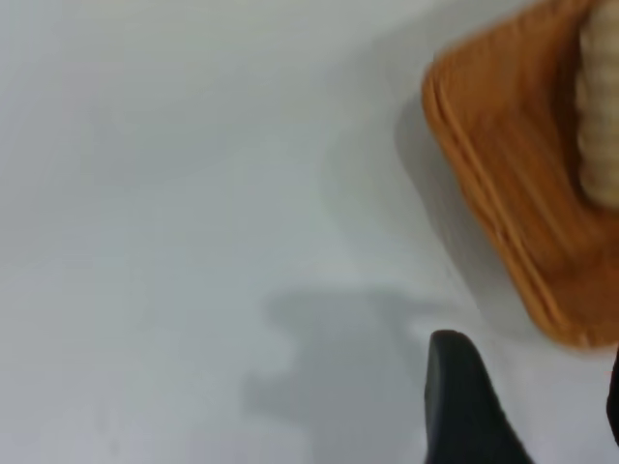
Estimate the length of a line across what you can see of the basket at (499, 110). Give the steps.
Real size ≈ 18.2 cm
Edges: (507, 20), (537, 324)
Apparent size = √((537 - 507)² + (324 - 20)²) = 305 px
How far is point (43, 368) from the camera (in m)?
0.434
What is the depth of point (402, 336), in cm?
42.4
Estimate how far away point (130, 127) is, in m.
0.454
